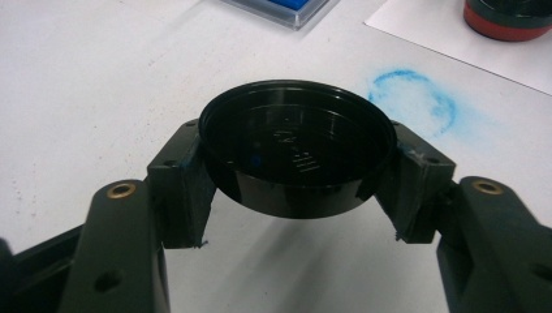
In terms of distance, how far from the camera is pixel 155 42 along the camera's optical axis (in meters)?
0.20

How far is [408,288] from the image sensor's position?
114 mm

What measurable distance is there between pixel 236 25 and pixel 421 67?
12.8 cm

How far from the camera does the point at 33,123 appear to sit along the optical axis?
0.584ft

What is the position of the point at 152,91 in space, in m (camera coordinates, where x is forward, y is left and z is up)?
(0.181, 0.079, 0.042)

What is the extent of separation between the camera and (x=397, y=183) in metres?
0.08

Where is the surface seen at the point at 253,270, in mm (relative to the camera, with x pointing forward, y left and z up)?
(123, 10, -50)

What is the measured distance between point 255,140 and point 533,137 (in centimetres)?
14.2

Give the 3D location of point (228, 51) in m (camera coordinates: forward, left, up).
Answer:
(0.192, 0.033, 0.072)

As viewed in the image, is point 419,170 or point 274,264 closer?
point 419,170

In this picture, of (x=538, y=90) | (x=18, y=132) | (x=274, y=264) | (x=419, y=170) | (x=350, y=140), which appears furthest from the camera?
(x=18, y=132)

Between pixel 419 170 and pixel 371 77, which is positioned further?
pixel 371 77

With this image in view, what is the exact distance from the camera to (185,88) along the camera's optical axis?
0.18 metres

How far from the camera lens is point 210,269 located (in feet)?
0.41

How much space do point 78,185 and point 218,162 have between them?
12.2cm

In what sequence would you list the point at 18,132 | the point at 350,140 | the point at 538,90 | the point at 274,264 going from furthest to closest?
the point at 18,132
the point at 538,90
the point at 274,264
the point at 350,140

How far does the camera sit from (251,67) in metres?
0.18

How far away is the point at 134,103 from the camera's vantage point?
0.18 m

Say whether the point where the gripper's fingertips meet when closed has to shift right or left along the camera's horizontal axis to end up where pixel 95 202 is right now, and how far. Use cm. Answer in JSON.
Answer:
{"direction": "left", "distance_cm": 4.6}

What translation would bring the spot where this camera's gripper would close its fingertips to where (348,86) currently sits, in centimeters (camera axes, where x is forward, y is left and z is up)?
(5.9, -3.8, 3.7)

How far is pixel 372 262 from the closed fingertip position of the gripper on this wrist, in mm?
63

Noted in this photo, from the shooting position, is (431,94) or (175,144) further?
(431,94)

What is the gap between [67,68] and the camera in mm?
201

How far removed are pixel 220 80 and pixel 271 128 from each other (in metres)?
0.10

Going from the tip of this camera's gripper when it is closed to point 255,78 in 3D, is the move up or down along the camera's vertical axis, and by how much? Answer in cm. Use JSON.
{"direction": "up", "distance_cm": 4.4}

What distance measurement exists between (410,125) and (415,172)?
0.09 metres

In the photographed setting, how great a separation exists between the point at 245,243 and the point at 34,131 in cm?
15.5
